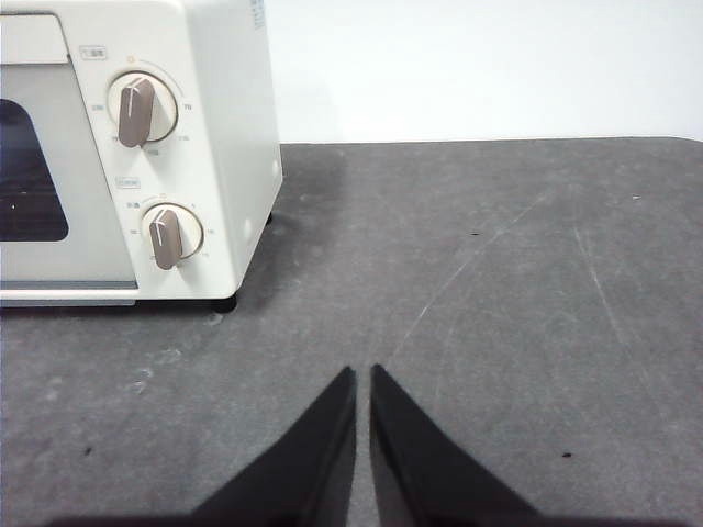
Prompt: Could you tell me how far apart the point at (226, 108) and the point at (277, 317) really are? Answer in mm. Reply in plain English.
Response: Straight-line distance, the point at (226, 108) to the point at (277, 317): 147 mm.

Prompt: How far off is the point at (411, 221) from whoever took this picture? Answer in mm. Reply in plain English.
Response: The point at (411, 221) is at a depth of 495 mm.

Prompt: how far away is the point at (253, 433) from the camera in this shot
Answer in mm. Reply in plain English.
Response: Relative to the camera, the point at (253, 433) sits at a depth of 270 mm.

